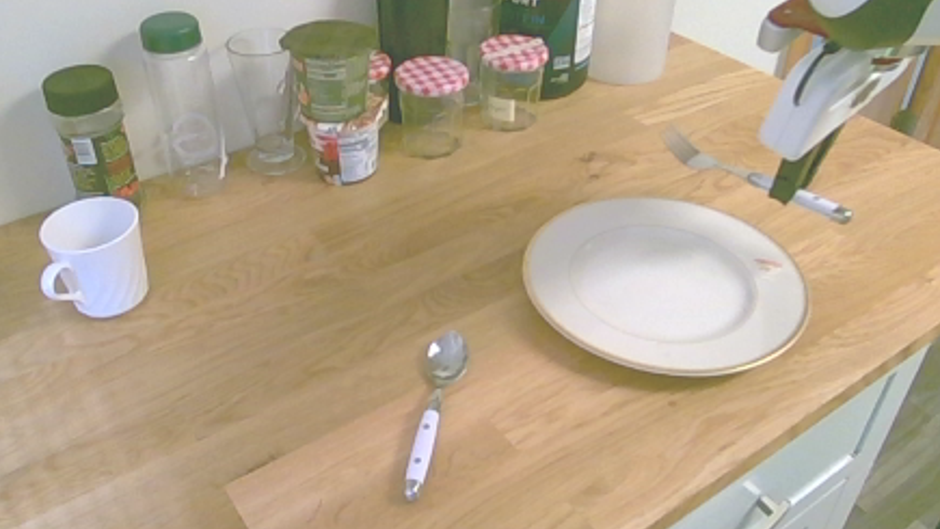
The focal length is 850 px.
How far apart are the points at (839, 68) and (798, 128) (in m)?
0.05
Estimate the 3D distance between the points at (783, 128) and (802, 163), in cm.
10.6
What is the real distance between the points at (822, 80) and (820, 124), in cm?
4.6
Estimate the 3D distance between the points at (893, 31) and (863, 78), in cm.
19.1
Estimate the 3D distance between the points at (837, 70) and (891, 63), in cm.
6.8
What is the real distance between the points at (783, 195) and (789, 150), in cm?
13.5
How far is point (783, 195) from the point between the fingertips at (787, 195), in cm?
1.4
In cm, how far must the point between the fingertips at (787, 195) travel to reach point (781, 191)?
1.7
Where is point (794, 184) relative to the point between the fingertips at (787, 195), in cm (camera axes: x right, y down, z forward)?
-0.6, -0.8, -2.8
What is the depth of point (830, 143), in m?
0.74
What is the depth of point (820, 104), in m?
0.63
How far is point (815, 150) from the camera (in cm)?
72.0
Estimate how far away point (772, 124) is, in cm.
65.4
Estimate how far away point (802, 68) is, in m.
0.61
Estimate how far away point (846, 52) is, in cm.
63.9
